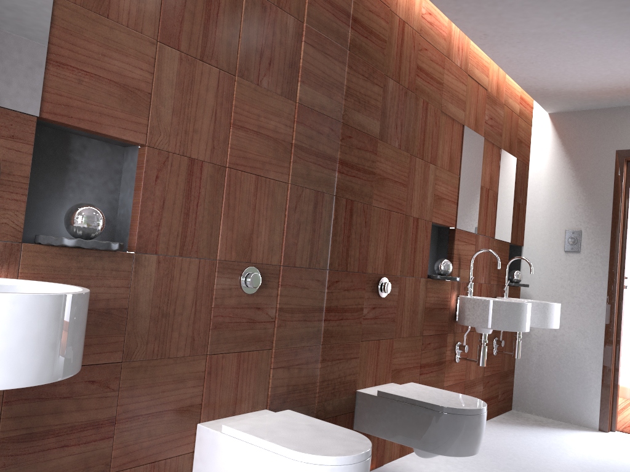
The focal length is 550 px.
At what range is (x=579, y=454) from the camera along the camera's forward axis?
1648mm

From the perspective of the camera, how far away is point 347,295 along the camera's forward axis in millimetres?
2237

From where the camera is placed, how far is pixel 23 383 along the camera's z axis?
3.16 feet

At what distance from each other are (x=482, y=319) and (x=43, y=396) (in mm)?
1364

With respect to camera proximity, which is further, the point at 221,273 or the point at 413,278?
the point at 413,278

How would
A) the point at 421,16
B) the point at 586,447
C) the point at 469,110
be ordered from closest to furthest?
1. the point at 586,447
2. the point at 469,110
3. the point at 421,16

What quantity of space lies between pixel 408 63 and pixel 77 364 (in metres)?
1.66

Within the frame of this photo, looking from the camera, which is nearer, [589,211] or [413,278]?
[589,211]

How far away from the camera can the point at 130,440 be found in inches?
63.3

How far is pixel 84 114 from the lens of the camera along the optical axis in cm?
146

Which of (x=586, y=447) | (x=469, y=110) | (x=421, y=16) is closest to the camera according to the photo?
(x=586, y=447)

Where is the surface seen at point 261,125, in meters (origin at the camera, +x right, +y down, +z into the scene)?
(-0.19, -0.40, 1.97)

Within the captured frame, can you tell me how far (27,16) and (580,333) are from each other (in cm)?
177

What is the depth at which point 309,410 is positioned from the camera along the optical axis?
7.35ft

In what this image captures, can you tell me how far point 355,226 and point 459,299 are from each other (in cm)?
54

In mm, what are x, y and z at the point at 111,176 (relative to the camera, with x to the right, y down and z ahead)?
(-618, -182, 1654)

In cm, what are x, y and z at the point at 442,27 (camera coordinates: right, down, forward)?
(49, -80, 209)

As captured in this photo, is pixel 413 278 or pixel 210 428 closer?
pixel 210 428

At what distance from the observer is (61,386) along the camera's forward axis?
4.72 ft

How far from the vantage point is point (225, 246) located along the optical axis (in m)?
1.86

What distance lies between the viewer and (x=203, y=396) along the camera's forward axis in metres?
1.81

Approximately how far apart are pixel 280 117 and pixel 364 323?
2.84 ft

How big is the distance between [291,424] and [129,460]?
0.51 metres
